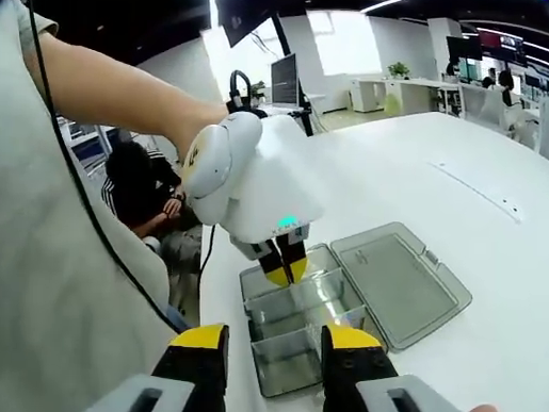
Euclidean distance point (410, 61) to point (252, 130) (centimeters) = 611.8
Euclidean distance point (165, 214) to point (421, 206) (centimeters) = 99.3
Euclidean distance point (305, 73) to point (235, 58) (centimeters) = 145.2
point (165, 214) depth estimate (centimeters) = 96.8
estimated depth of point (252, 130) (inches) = 4.1
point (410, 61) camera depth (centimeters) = 384.4
